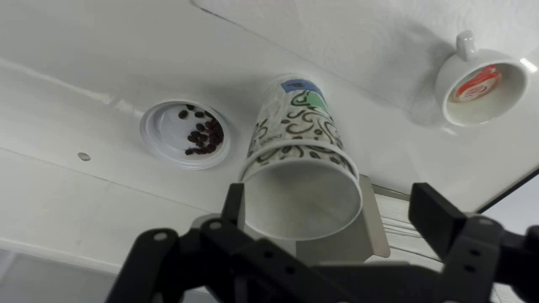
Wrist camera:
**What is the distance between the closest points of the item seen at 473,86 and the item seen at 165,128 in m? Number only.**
0.19

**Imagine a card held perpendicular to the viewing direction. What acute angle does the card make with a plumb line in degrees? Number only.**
47

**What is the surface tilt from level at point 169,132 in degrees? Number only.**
2

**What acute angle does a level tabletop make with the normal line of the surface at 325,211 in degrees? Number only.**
51

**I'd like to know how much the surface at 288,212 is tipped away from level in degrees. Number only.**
51

